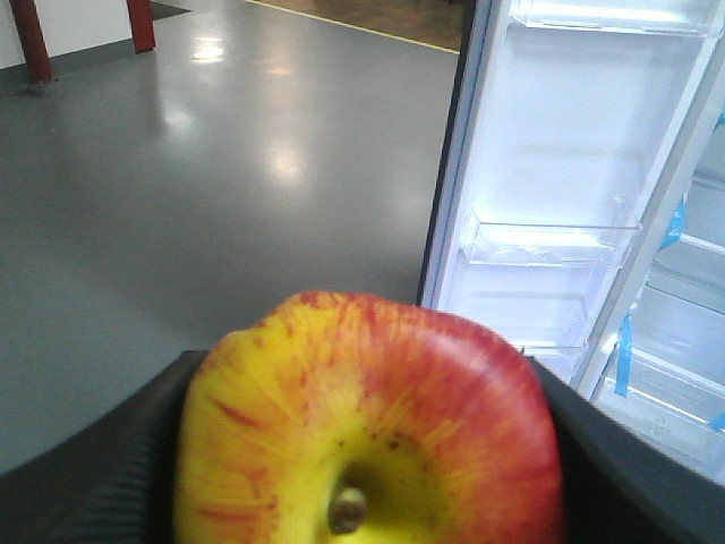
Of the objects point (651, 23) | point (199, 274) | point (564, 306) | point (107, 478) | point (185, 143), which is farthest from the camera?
point (185, 143)

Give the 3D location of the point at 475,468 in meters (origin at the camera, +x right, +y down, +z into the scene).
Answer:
(0.017, 0.032, 0.085)

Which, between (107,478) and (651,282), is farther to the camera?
(651,282)

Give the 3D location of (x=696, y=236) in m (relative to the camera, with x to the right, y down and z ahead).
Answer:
(0.837, -0.045, 1.402)

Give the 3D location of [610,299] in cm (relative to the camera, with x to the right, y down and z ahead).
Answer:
(47.2, 8.6, 106.2)

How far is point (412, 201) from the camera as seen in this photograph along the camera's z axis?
2412mm

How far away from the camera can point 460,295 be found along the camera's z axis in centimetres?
104.1

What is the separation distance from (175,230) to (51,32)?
70.15 inches

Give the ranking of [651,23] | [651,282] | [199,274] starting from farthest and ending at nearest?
[199,274] → [651,282] → [651,23]

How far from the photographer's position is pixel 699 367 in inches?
52.66

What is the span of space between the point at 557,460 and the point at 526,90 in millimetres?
812

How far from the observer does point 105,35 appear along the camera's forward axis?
3394mm

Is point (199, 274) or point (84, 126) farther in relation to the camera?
point (84, 126)

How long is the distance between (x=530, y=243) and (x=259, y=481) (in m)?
0.914

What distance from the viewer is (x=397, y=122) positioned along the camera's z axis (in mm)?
3072

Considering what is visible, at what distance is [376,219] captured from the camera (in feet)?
7.476

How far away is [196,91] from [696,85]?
9.519 ft

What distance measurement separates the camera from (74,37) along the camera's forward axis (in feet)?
10.571

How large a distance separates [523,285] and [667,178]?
0.292 m

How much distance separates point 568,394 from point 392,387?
34mm

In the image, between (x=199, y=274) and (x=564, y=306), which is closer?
(x=564, y=306)

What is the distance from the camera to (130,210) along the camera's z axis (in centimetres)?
221.7

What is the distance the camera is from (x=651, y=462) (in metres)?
0.079
